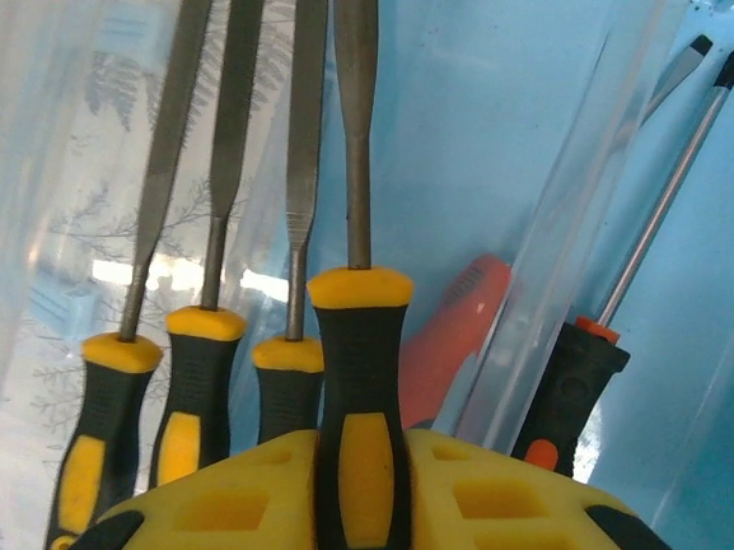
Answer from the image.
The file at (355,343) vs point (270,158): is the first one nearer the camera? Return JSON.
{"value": true}

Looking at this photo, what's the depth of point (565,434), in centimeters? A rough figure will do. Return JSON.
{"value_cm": 16}

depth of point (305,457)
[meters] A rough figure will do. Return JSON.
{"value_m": 0.08}

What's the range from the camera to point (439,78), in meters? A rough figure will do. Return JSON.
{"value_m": 0.18}

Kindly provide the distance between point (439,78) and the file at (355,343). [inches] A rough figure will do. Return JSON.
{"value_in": 5}

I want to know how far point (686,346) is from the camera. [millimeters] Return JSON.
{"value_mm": 173}

